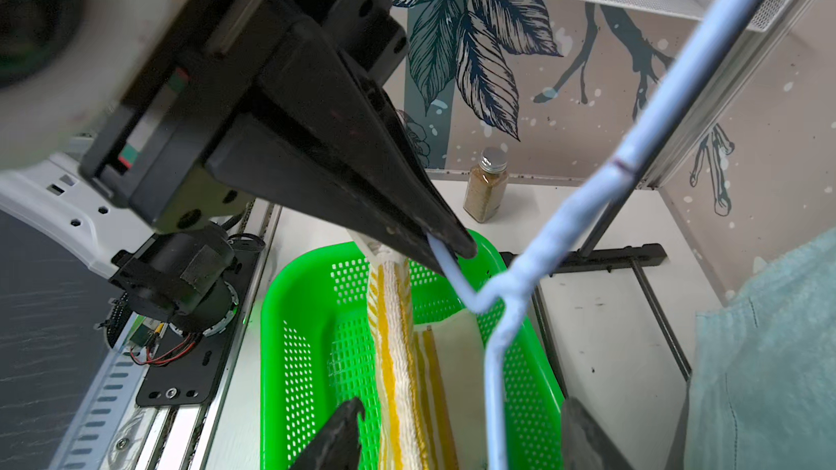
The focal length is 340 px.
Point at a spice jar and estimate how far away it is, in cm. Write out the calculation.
Pixel: (488, 175)
Opposite edges: (476, 220), (496, 148)
Span in the image = √((496 − 476)² + (220 − 148)²) = 75 px
Physical span ≈ 11.8 cm
Depth = focal length × physical span / span in the image = 340 × 11.8 / 75 = 53.5 cm
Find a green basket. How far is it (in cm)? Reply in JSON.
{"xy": [316, 338], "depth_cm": 41.7}
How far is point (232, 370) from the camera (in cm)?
39.8
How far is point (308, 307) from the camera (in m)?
0.400
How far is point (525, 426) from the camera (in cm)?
37.3
